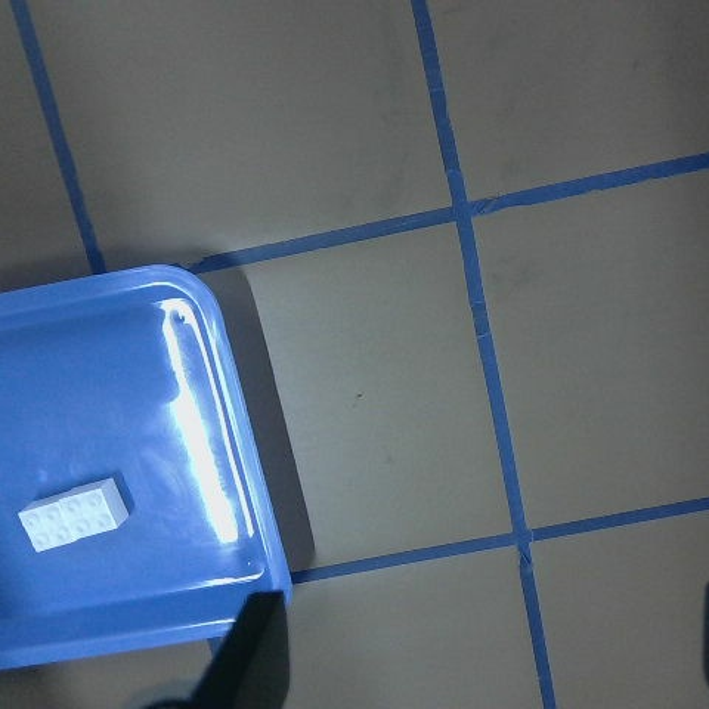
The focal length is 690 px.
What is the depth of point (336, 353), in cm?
47.4
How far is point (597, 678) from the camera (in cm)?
53.6
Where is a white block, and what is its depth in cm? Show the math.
Location: (87, 510)
Endpoints: (25, 530), (121, 500)
Size in the image = sqrt((121 - 25)^2 + (530 - 500)^2) = 101 px
Actual size ≈ 6.9 cm
Depth = focal length * actual size / size in the image = 690 * 6.9 / 101 = 47.1 cm
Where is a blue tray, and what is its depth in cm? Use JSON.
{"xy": [101, 377], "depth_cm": 47.7}
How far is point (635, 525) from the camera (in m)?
0.51
